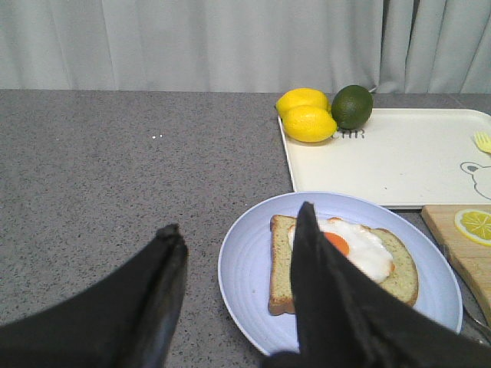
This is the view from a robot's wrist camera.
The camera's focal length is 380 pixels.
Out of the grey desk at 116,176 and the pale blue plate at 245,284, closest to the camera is the pale blue plate.
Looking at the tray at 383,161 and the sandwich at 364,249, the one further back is the tray.
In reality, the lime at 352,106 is six centimetres wide.
